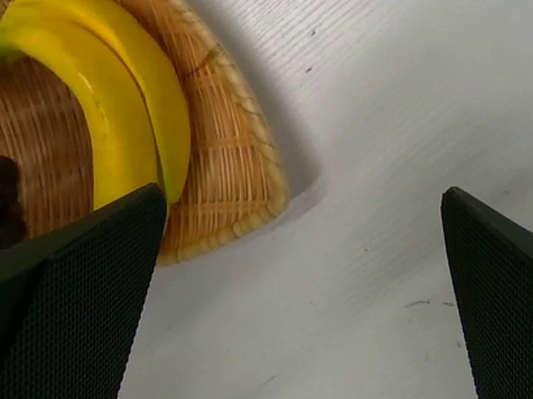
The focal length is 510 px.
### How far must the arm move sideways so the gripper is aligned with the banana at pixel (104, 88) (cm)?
10.4 cm to the left to line up with the banana at pixel (104, 88).

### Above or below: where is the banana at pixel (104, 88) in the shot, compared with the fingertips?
The banana at pixel (104, 88) appears above the fingertips in the shot.

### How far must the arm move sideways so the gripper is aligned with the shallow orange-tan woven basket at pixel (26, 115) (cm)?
18.9 cm to the left to line up with the shallow orange-tan woven basket at pixel (26, 115).

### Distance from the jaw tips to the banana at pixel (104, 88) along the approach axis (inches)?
Something like 3.9 in.

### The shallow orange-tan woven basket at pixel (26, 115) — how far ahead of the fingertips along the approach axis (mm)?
It's 140 mm.

